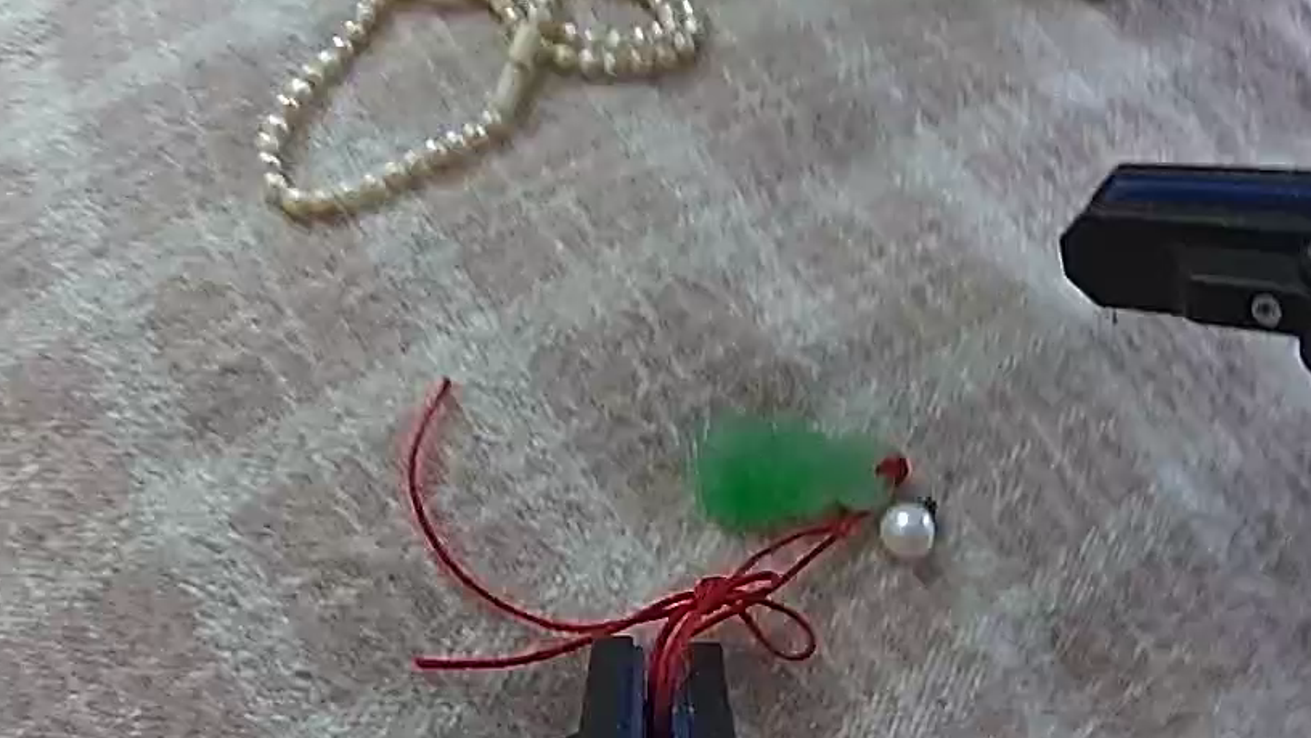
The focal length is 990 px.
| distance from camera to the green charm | 15 cm. |
